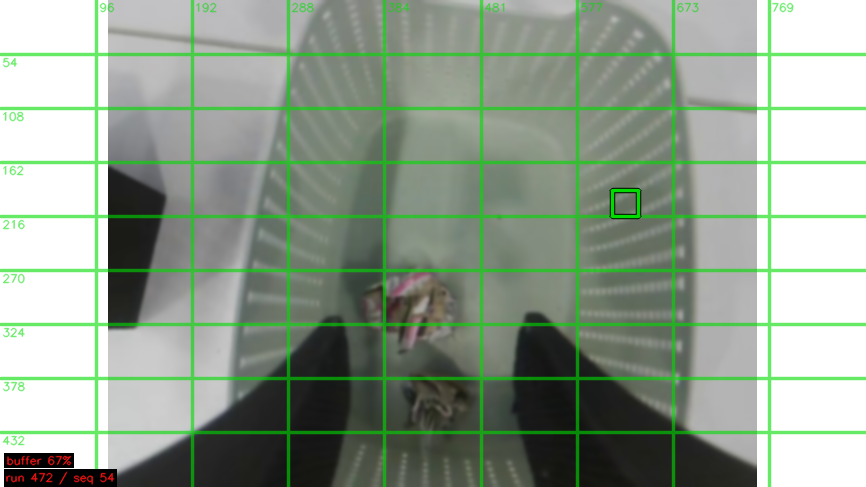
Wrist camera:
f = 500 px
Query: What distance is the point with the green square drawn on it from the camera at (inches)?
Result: It's about 9.0 in away.
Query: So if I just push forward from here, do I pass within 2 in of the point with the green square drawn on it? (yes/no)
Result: No.
